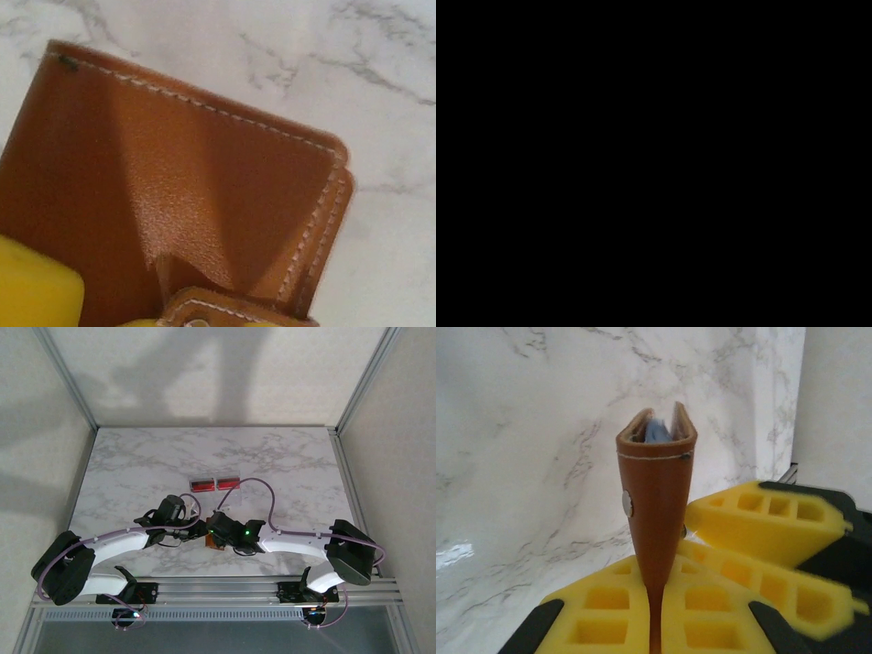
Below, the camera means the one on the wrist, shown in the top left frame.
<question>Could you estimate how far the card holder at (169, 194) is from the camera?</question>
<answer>8.8cm</answer>
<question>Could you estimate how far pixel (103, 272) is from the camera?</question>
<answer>8.5cm</answer>
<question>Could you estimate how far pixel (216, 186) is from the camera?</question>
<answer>9.0cm</answer>
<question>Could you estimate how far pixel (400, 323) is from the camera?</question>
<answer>14.4cm</answer>
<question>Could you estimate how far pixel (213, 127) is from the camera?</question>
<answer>9.0cm</answer>
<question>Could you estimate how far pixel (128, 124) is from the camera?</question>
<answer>8.6cm</answer>
